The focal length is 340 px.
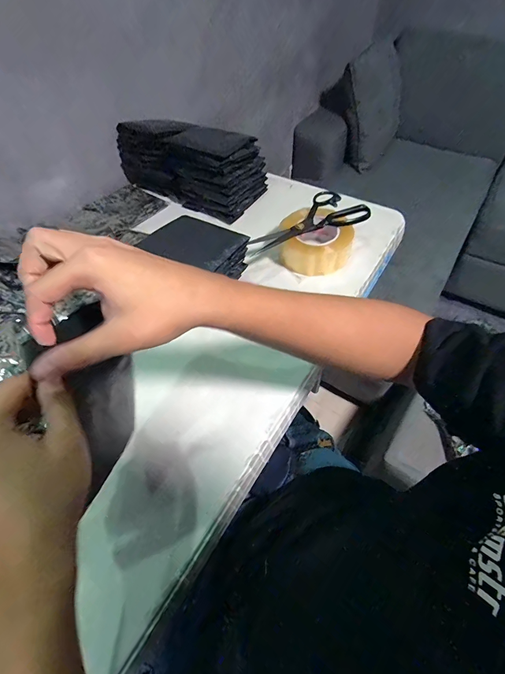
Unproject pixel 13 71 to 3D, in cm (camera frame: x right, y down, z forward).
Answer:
(-40.6, -45.1, 57.7)

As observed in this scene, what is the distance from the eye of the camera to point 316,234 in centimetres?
66.2

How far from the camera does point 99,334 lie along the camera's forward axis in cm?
23.4

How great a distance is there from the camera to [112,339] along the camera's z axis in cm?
23.5

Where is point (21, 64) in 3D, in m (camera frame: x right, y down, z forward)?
(-0.397, -0.468, 0.583)

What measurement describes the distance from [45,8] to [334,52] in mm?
1008

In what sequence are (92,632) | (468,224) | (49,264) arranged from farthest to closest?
1. (468,224)
2. (92,632)
3. (49,264)

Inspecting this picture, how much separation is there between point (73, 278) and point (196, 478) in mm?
283

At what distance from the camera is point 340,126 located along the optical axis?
1.38 meters

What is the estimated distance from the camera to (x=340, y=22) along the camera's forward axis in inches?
44.02

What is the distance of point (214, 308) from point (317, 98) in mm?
1456

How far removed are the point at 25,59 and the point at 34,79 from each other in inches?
1.12

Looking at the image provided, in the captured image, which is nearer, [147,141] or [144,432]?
[144,432]

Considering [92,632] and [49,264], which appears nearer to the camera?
[49,264]

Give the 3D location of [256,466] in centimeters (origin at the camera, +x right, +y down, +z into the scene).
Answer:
(0.6, 16.6, 43.5)

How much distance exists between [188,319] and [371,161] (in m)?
1.49

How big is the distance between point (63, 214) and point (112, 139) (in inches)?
8.22

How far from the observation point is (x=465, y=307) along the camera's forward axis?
1407 mm

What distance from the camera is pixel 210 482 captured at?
410 mm

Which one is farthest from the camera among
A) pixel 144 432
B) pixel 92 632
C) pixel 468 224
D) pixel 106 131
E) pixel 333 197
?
pixel 468 224

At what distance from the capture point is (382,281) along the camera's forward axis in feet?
3.84

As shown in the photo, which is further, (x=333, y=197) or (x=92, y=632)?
(x=333, y=197)

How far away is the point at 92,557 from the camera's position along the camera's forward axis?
363 millimetres
